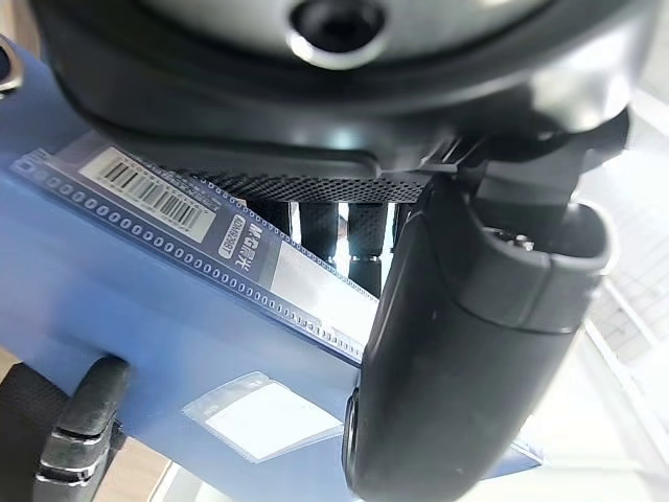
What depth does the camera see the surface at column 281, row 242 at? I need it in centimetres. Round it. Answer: 12 centimetres.
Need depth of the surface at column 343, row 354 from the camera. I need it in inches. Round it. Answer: 4 inches.
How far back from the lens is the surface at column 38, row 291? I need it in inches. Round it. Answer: 4 inches.
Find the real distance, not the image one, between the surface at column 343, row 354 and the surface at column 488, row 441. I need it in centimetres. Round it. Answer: 5 centimetres.
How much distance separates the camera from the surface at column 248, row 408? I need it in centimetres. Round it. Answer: 14 centimetres.
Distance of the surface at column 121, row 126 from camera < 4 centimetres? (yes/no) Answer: No.
